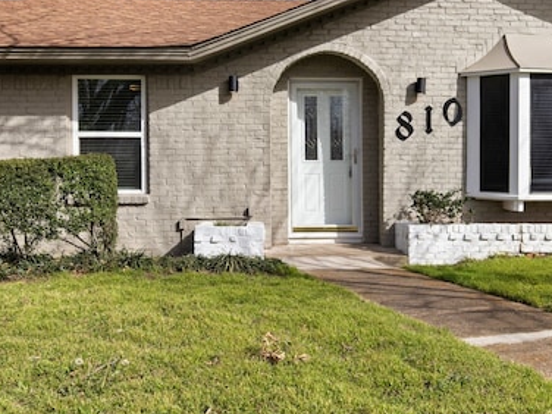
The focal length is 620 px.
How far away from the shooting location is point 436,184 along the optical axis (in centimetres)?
934

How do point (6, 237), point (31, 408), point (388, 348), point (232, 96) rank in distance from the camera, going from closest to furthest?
point (31, 408) < point (388, 348) < point (6, 237) < point (232, 96)

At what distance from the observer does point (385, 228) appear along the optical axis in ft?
30.9

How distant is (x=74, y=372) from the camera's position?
4.13 m

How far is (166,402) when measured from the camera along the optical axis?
3.58 m

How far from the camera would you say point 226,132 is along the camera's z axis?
9.19 meters

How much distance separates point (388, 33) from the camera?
9.25 metres

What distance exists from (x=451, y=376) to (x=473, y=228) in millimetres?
4877

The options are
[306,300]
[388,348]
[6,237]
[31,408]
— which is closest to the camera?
[31,408]

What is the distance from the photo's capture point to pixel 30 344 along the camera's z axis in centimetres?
473

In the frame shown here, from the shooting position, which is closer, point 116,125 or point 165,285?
point 165,285

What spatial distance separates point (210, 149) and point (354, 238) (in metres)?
2.71

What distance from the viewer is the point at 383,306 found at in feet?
19.8

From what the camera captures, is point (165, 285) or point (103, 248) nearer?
point (165, 285)

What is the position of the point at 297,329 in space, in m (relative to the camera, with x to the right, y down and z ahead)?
(0.17, 0.97, 4.98)

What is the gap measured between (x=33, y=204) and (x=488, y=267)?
5.55 metres

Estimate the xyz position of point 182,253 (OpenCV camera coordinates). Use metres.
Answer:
(-1.35, 0.67, 9.28)

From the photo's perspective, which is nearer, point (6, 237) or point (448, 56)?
point (6, 237)

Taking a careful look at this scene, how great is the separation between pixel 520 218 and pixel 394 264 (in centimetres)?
249

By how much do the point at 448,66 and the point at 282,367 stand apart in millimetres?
6617

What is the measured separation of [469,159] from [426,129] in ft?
2.61

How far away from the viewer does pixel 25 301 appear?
6.02 meters

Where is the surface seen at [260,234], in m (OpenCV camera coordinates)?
(-0.19, 0.35, 8.11)
